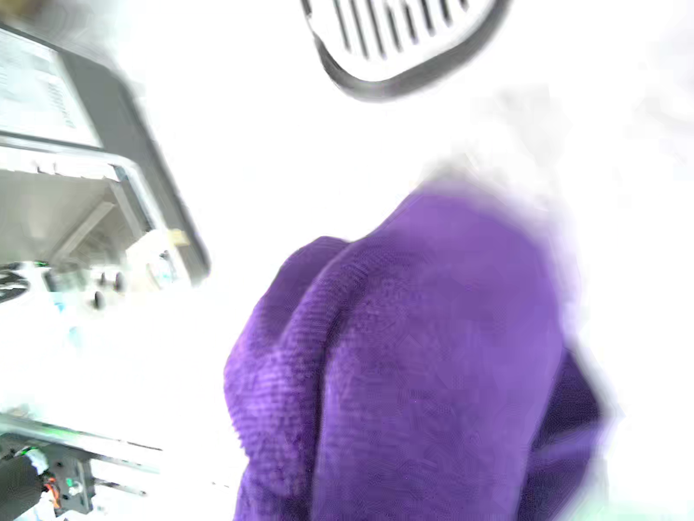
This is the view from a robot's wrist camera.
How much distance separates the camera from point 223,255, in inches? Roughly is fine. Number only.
10
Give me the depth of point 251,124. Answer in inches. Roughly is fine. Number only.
9
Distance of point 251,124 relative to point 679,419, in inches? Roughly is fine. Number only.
13
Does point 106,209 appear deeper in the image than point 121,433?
Nope
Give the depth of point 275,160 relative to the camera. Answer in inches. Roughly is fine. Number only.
9
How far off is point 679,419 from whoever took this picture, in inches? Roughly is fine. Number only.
6
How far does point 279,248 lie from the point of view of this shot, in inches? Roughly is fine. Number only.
9
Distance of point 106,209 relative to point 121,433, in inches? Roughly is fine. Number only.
10
